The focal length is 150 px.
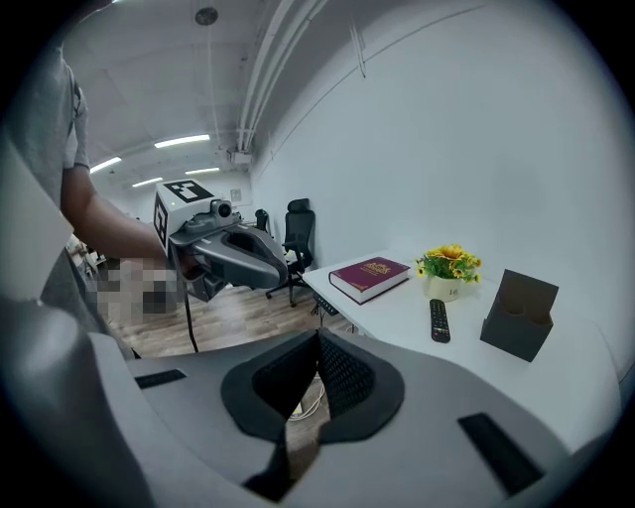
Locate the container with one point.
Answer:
[520, 314]

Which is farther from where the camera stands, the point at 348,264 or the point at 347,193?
the point at 347,193

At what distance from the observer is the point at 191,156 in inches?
130.31

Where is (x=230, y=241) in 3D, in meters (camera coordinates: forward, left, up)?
(0.176, 0.112, 0.019)

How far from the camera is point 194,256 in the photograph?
0.143 m

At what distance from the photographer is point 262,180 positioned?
3.558 metres

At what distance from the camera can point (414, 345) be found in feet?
0.887

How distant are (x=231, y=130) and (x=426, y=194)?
4.386m

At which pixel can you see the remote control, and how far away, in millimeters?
[439, 321], 297 millimeters

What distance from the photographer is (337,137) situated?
1059 mm

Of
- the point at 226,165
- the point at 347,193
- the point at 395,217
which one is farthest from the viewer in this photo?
the point at 226,165

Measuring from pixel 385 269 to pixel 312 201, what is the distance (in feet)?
4.405

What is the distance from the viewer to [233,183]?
4624mm

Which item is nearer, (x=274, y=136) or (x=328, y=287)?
(x=328, y=287)

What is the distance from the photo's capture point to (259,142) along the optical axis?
327.6cm

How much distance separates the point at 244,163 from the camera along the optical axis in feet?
13.883

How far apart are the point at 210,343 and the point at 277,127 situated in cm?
329.2

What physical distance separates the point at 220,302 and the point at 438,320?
2.165 metres

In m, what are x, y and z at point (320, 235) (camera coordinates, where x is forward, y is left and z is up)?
(1.637, -0.033, 0.226)
